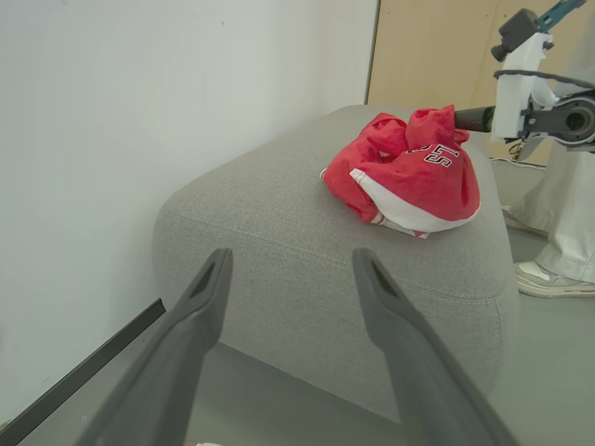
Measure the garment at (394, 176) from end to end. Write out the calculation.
True size ≈ 16.9 cm
Opposite edges: (329, 189), (470, 163)
Apparent size = √((470 - 329)² + (189 - 163)²) = 143 px
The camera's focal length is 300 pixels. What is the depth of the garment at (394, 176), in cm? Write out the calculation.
Depth = focal length × true size / apparent size = 300 × 16.9 / 143 = 35.5 cm
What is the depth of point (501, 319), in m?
0.330
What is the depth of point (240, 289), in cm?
42.4
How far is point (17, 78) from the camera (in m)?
0.358
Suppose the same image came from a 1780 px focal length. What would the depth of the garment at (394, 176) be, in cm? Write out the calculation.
Depth = focal length × true size / apparent size = 1780 × 16.9 / 143 = 210.4 cm
